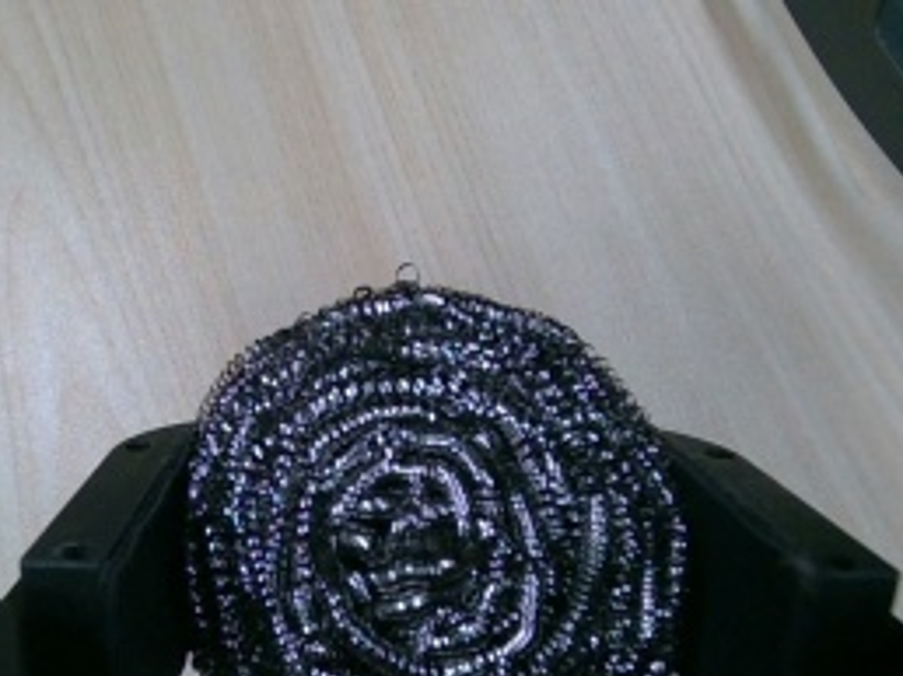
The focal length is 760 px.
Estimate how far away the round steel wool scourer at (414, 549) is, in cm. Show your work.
Real span: about 5.3 cm
Endpoints: (191, 540), (684, 561)
Apparent span = sqrt((684 - 191)^2 + (561 - 540)^2) = 493 px
Distance from the camera = focal length * real span / apparent span = 760 * 5.3 / 493 = 8.2 cm
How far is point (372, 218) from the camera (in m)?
0.15
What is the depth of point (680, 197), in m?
0.15
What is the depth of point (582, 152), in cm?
15.5
